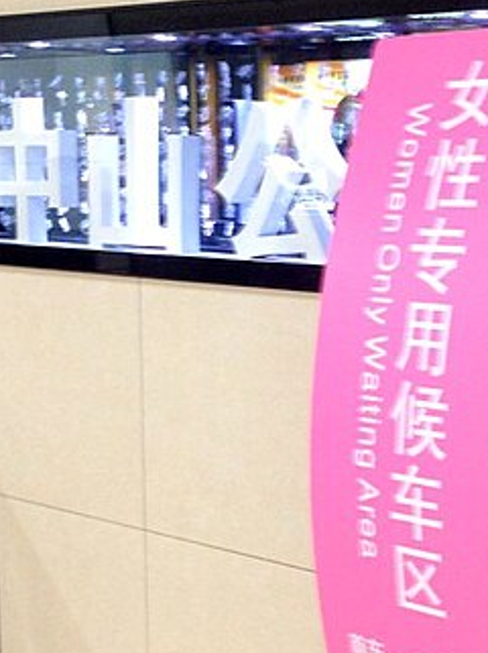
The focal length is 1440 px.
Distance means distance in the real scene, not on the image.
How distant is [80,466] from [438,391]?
4.49 feet

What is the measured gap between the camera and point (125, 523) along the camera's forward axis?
3.22 meters

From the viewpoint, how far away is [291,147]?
9.08 ft

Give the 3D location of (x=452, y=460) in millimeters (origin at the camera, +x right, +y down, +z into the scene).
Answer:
(308, 198, 2111)

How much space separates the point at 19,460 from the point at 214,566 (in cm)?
66

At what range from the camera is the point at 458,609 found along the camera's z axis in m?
2.13

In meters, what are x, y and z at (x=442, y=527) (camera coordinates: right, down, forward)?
(0.30, 0.30, 2.13)

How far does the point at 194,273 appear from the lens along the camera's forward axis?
297 cm

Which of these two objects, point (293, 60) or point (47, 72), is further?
point (47, 72)

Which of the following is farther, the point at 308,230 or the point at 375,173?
the point at 308,230

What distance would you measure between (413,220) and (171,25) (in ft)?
3.09

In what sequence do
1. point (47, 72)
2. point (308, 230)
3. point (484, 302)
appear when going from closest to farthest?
point (484, 302), point (308, 230), point (47, 72)

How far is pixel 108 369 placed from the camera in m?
3.21

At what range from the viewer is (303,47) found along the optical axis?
8.95 ft

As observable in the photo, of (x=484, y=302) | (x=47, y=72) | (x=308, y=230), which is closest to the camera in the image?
(x=484, y=302)

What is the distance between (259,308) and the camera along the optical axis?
9.42ft

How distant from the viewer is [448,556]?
6.98ft

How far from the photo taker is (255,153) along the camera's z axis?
9.27ft

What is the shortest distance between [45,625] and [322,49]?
1571 mm

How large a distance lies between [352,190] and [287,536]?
86cm

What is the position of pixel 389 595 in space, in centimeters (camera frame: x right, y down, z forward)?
(23, 42, 223)

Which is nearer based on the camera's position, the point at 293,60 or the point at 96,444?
the point at 293,60

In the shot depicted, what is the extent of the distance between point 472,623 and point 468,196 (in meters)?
0.64
